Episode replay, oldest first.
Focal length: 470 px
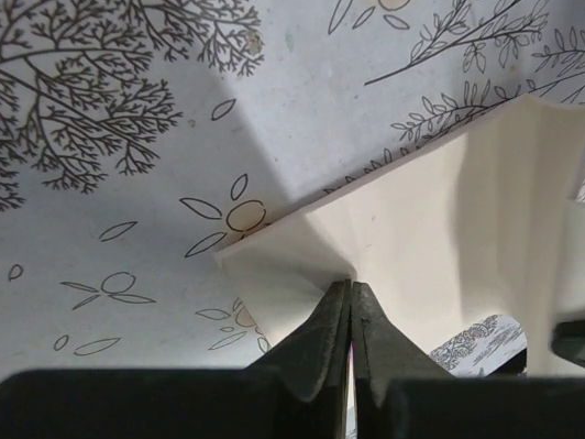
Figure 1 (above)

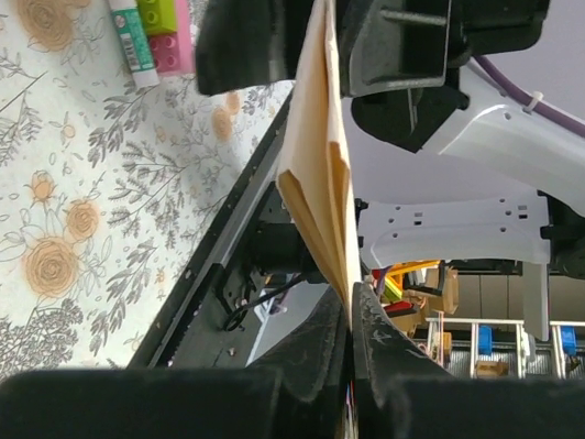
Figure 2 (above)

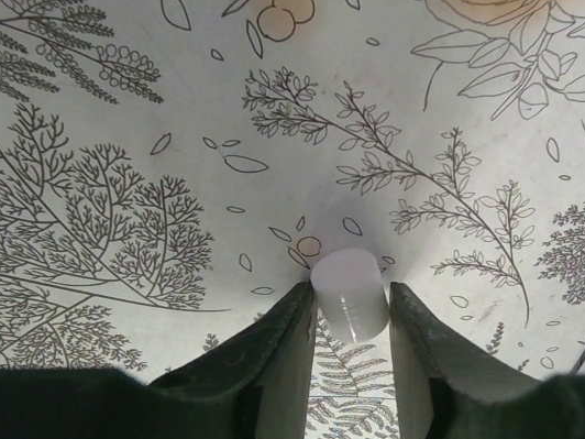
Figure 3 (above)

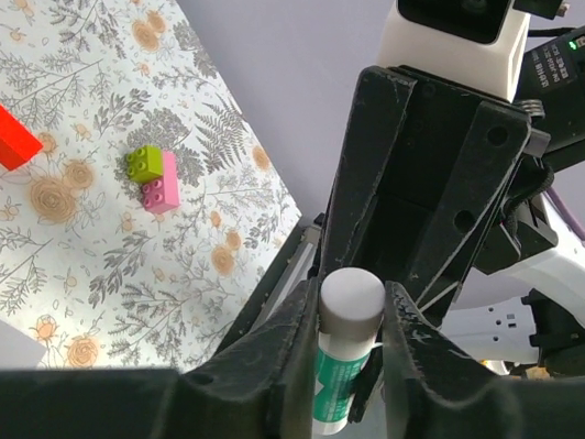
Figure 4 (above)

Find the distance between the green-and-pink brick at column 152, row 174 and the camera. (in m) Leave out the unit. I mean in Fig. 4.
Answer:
0.535
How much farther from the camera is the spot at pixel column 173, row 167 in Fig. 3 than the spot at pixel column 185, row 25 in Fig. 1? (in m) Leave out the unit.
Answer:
0.046
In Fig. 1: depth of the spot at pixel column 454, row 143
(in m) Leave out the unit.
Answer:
0.125
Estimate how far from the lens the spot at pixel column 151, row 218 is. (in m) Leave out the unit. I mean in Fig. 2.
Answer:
0.439
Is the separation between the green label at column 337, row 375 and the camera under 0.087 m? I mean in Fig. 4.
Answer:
No
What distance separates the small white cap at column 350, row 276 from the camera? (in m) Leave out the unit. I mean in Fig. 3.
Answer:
0.136
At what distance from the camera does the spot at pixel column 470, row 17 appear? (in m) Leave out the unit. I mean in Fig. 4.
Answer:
0.170
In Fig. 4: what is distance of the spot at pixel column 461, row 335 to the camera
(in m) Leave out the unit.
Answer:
0.498
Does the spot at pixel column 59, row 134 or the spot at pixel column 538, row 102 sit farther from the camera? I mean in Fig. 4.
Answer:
spot at pixel column 59, row 134
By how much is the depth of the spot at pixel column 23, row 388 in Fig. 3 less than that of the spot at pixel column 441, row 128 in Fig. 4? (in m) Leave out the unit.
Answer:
0.147
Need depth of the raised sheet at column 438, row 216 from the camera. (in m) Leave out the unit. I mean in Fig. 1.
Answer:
0.143
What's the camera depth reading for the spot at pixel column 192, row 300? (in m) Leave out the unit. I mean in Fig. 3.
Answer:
0.150
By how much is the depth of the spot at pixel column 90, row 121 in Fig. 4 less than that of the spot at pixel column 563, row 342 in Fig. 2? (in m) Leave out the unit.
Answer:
3.195
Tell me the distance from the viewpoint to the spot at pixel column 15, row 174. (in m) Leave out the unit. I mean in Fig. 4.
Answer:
0.443
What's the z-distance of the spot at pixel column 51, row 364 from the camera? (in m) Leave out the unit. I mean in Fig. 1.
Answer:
0.117
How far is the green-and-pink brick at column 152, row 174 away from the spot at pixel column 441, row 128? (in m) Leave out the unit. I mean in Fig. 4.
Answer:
0.410
